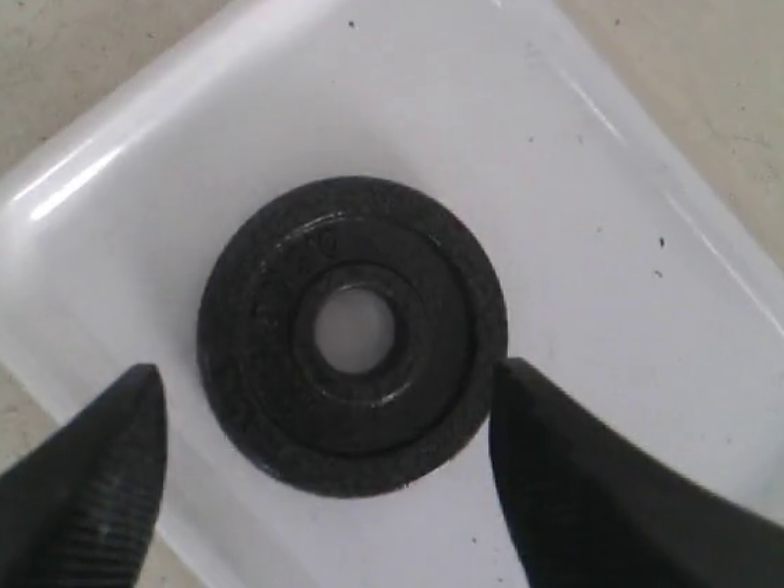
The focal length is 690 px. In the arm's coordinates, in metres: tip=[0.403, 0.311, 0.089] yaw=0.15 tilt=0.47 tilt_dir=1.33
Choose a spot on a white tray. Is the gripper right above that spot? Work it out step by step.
White tray: pixel (403, 55)
Where the gripper would land: (276, 353)
Offset right in the picture ≈ 0.042 m
Offset up in the picture ≈ 0.095 m
Picture right, in the arm's axes = (cos(yaw), sin(yaw)) = (cos(0.15), sin(0.15)) = (0.989, 0.149)
Picture up, in the arm's axes = (-sin(yaw), cos(yaw)) = (-0.149, 0.989)
Move = offset right × picture right + offset up × picture up = 0.042 × (0.989, 0.149) + 0.095 × (-0.149, 0.989) = (0.027, 0.100) m
New position = tip + move = (0.403, 0.311) + (0.027, 0.100) = (0.430, 0.411) m
Length of the move = √(0.027² + 0.100²) = 0.104 m
Lined up (within 0.02 m)? 0.104 ≥ 0.02, so no
